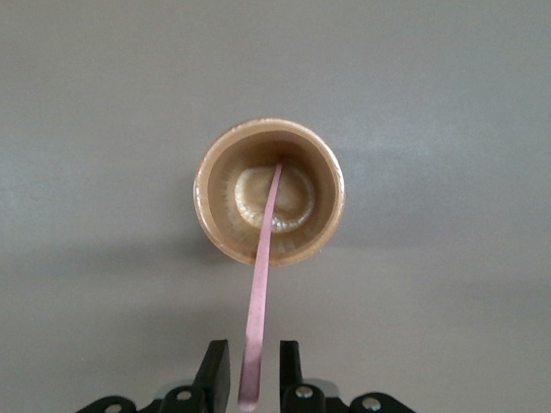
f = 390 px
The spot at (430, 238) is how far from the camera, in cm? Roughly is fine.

Approximately 33 cm.

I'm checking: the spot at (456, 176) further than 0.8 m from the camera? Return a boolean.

False

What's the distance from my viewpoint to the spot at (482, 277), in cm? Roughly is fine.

Approximately 33 cm.

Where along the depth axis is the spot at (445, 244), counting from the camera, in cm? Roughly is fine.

Approximately 33 cm.

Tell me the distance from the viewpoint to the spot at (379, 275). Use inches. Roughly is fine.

Approximately 13 in.

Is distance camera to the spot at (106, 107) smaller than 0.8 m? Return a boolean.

True

